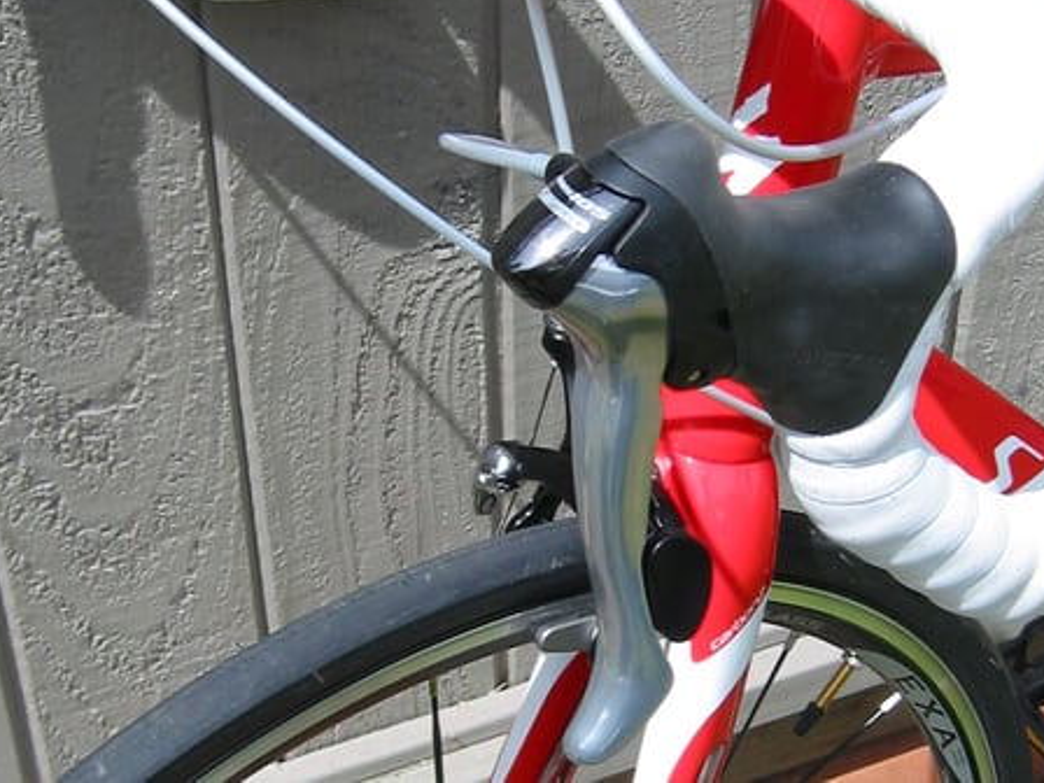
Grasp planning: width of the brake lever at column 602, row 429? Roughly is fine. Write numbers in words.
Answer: two centimetres
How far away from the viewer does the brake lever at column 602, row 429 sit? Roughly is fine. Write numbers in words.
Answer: sixty-one centimetres
